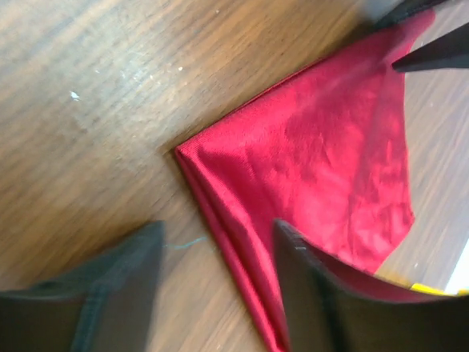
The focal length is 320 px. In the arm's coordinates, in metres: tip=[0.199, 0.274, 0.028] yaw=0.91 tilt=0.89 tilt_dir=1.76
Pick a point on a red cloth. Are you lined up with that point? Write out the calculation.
Red cloth: pixel (310, 155)
Where the gripper would land if lowered vertically: (191, 215)
Error right in the picture ≈ 0.098 m
Error up in the picture ≈ 0.023 m
Picture right, in the arm's axes = (cos(yaw), sin(yaw)) = (cos(0.91), sin(0.91)) = (0.614, 0.790)
Picture up, in the arm's axes = (-sin(yaw), cos(yaw)) = (-0.790, 0.614)
Move = error right * picture right + error up * picture up = 0.098 * (0.614, 0.790) + 0.023 * (-0.790, 0.614) = (0.042, 0.092) m
Goal = tip + move = (0.199, 0.274) + (0.042, 0.092) = (0.241, 0.366) m
Length of the move = sqrt(0.042^2 + 0.092^2) = 0.101 m
Lined up (within 0.02 m)? 0.101 >= 0.02, so no
